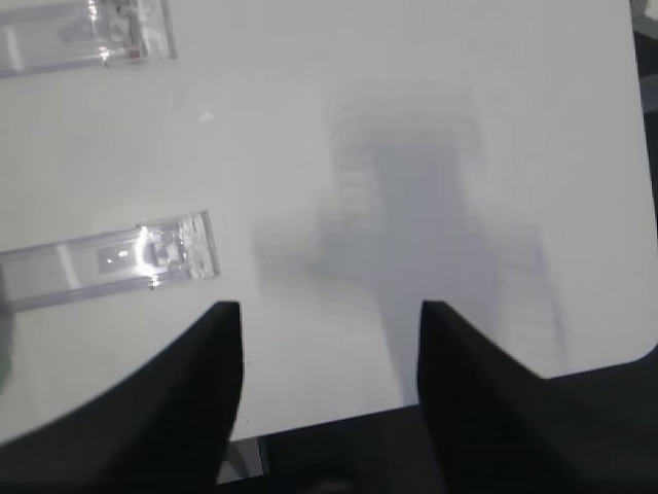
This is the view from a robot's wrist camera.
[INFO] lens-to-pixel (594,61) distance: 0.304m
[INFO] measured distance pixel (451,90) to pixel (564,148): 0.078m
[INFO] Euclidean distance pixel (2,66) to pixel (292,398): 0.240m
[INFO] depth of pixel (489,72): 0.297m
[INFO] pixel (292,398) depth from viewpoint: 0.293m
